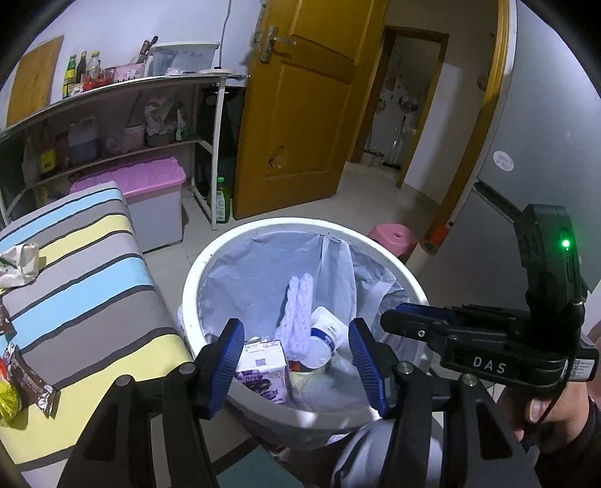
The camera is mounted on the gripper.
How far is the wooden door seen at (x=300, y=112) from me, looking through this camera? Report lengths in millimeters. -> 980 millimeters
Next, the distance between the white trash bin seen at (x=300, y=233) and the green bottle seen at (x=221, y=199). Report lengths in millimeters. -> 856 millimeters
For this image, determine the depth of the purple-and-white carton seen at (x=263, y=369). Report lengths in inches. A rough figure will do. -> 7 inches
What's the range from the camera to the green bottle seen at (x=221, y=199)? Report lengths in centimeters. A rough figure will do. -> 102 centimeters
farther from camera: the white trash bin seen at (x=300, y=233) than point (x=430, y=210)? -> Nope
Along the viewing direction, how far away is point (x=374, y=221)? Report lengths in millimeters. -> 1503 millimeters
